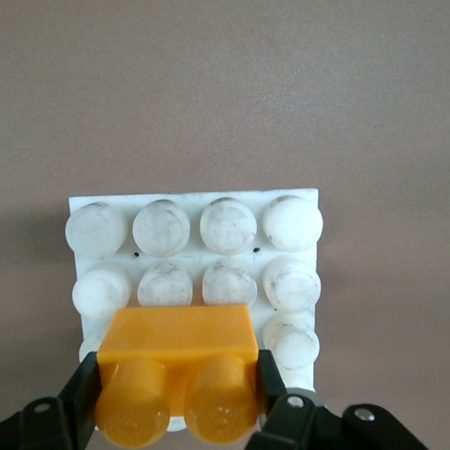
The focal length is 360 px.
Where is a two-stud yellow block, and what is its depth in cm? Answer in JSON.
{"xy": [174, 361], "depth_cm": 13.8}
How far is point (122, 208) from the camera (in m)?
0.187
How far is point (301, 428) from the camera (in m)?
0.098
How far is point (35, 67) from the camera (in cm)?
17.8
